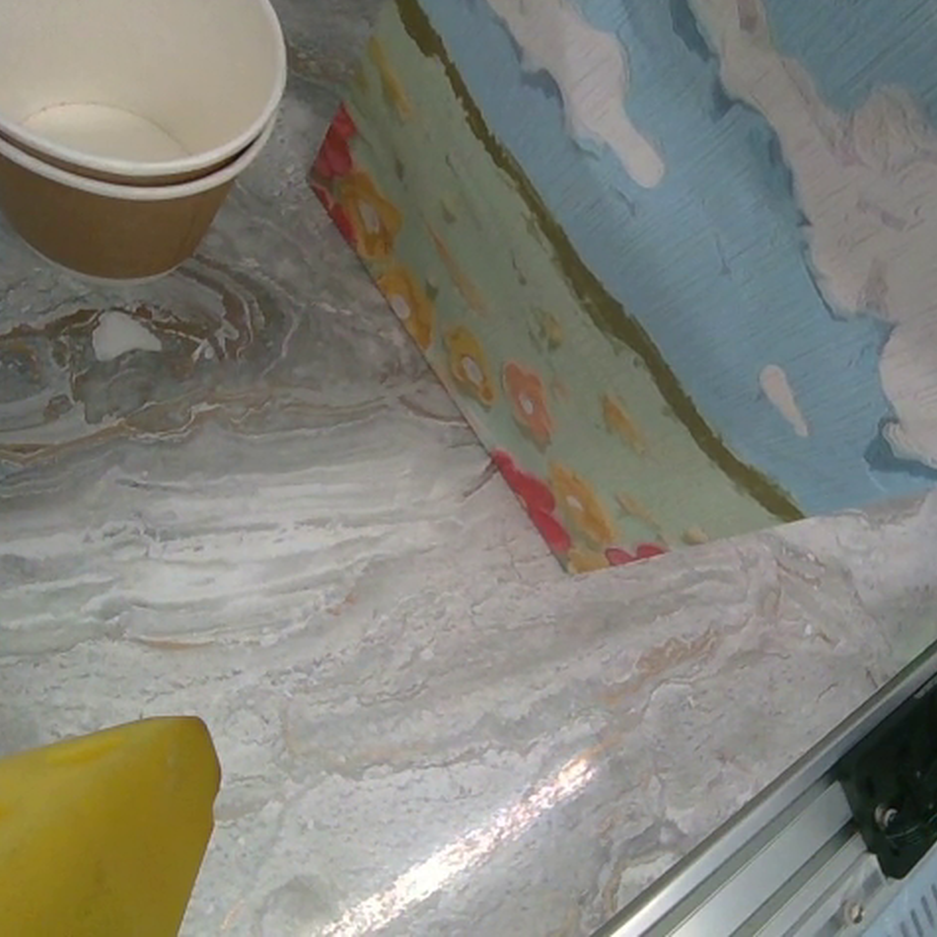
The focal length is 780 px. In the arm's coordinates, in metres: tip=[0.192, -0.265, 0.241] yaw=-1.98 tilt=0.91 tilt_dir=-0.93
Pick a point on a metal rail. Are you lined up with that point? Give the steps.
Metal rail: pixel (784, 819)
Spot straight below the gripper: (258, 725)
Offset right in the image ≈ 0.258 m
Offset up in the image ≈ -0.046 m
Image right, in the arm's axes = (cos(yaw), sin(yaw)) = (cos(-1.98), sin(-1.98)) = (-0.398, -0.917)
Image up, in the arm's axes = (-sin(yaw), cos(yaw)) = (0.917, -0.398)
Move = offset right × image right + offset up × image up = 0.258 × (-0.398, -0.917) + (-0.046) × (0.917, -0.398) = (-0.145, -0.218) m
New position = tip + move = (0.192, -0.265) + (-0.145, -0.218) = (0.047, -0.483) m
Length of the move = √((-0.145)² + (-0.218)²) = 0.262 m
Lined up (within 0.02 m)? 0.262 ≥ 0.02, so no
